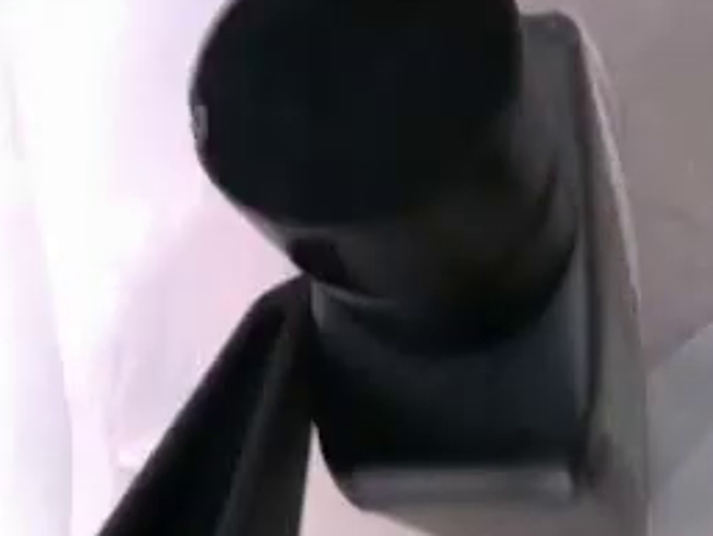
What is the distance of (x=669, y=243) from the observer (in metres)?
0.20

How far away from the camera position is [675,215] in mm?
197

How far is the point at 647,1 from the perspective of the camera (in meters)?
0.22

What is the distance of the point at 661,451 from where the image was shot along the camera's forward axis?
178mm

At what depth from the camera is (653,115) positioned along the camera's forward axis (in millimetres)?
207

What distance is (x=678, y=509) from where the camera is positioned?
0.564 ft
